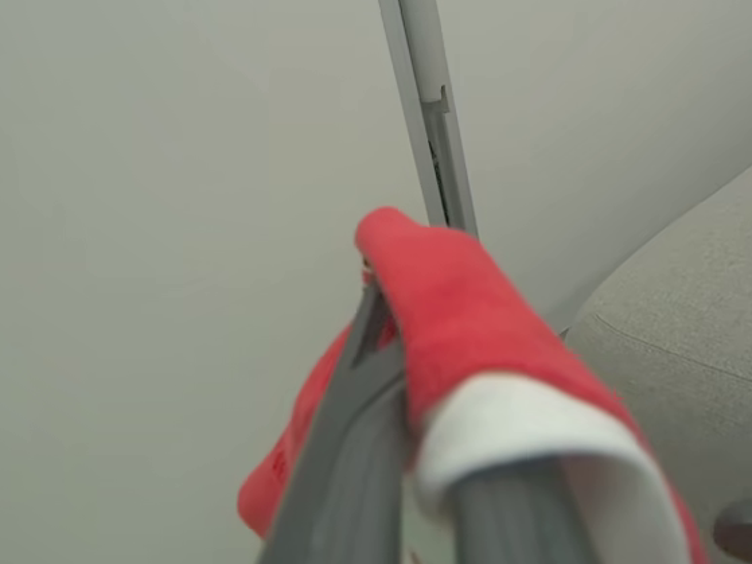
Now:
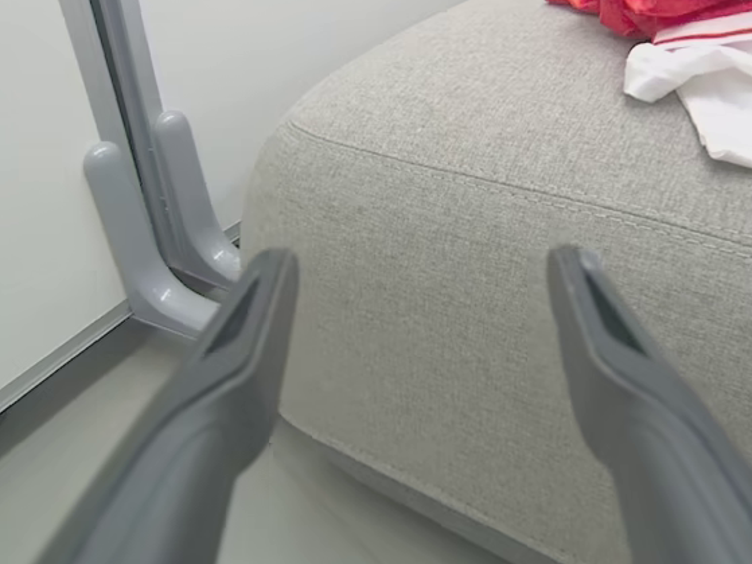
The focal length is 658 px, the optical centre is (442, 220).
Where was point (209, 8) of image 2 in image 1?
[519, 195]
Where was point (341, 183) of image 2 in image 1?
[636, 368]
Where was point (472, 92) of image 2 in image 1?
[733, 304]
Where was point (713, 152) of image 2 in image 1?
out of view
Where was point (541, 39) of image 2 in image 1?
out of view
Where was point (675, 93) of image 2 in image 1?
out of view
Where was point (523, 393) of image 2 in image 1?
out of view
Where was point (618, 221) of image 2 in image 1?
out of view
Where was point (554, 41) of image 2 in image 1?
out of view
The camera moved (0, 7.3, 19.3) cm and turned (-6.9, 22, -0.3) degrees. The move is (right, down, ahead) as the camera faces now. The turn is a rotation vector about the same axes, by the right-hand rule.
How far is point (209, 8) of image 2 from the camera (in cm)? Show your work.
Same point in image 1: (519, 195)
Lens distortion: small
Corrected for the turn = (519, 195) rotated by (6.9, -22, 0.3) degrees = (261, 112)
Disparity in y = 112 - 8 = 104 px
Pixels from centre = 112 - 220 = -108 px
Depth = (focal length × move down - pixels from centre × move ahead) / disparity = (658 × 7.3 - (-108) × 19.3) / 104 = (4803.4 - (-2084.4)) / 104 = 6887.8 / 104 = 66.2 cm
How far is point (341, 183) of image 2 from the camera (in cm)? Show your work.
Same point in image 1: (636, 368)
Lens distortion: small
Corrected for the turn = (636, 368) rotated by (6.9, -22, 0.3) degrees = (376, 282)
Disparity in y = 282 - 183 = 99 px
Pixels from centre = 282 - 220 = 62 px
Depth = (focal length × move down - pixels from centre × move ahead) / disparity = (658 × 7.3 - 62 × 19.3) / 99 = (4803.4 - 1196.6) / 99 = 3606.8 / 99 = 36.4 cm
